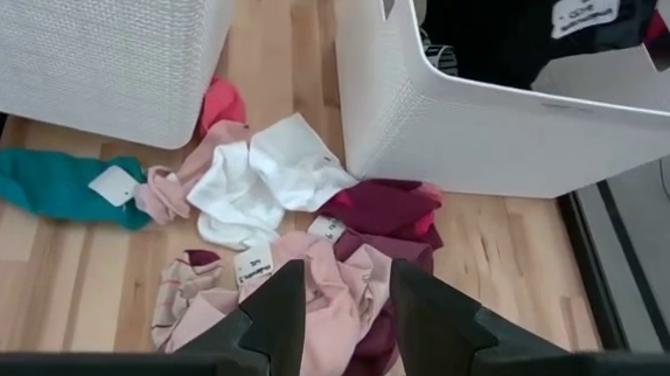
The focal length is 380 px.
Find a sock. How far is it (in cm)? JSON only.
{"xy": [190, 274], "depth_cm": 37.2}
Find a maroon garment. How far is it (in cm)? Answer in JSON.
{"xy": [375, 355], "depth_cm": 37.6}
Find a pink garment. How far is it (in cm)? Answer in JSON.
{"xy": [159, 194], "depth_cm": 36.7}
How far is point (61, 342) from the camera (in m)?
0.340
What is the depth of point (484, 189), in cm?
50.3
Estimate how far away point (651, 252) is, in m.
1.751
